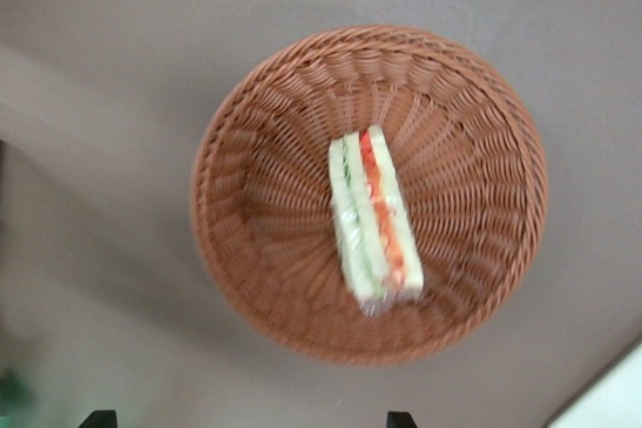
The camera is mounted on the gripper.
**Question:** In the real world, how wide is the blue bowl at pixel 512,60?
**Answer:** I don't see a blue bowl.

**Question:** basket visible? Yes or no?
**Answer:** Yes

